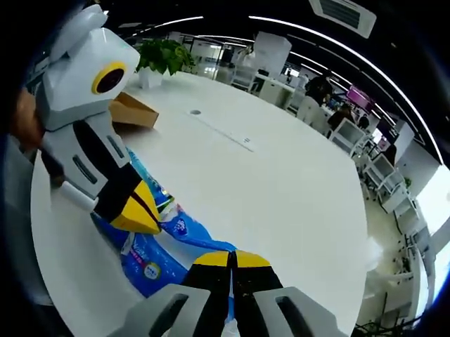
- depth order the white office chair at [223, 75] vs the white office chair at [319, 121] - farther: The white office chair at [223, 75]
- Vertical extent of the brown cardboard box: 10.3 cm
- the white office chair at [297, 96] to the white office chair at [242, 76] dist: 122.1 cm
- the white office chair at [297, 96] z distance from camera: 233.7 cm
